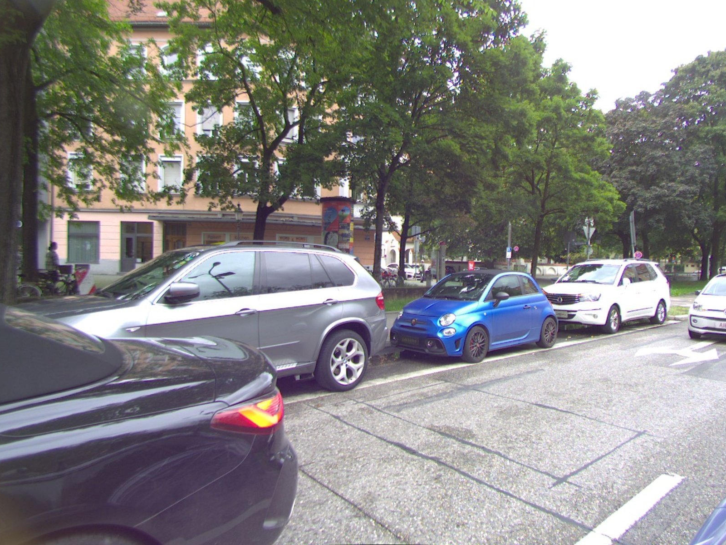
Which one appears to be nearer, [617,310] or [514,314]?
[514,314]

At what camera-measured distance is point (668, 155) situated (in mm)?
27846

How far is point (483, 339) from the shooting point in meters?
7.28

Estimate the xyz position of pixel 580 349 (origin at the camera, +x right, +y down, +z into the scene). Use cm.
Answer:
(411, 138, 834)

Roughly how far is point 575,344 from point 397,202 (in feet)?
30.8

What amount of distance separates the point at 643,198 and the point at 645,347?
23.8m

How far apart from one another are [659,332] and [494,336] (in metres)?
5.66

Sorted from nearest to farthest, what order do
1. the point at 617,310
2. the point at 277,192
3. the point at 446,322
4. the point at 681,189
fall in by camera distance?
the point at 446,322 → the point at 617,310 → the point at 277,192 → the point at 681,189

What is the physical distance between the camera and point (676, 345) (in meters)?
8.68

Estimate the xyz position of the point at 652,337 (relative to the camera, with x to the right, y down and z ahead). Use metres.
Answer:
(6.45, 1.40, 9.77)

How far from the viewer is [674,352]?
314 inches

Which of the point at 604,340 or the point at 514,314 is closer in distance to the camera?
the point at 514,314

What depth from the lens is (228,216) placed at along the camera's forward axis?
29.2 meters

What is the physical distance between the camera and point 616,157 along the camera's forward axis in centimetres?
3024

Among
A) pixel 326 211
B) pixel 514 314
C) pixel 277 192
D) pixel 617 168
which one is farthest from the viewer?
pixel 617 168

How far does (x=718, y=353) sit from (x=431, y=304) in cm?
527

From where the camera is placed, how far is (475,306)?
728 cm

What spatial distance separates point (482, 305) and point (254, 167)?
1488 centimetres

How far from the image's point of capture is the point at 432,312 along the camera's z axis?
735cm

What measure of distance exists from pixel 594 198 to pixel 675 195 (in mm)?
11188

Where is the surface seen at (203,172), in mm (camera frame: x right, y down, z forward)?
(-6965, -4229, 20072)

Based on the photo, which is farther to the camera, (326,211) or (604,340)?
(326,211)

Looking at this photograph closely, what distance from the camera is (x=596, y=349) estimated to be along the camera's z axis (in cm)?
817
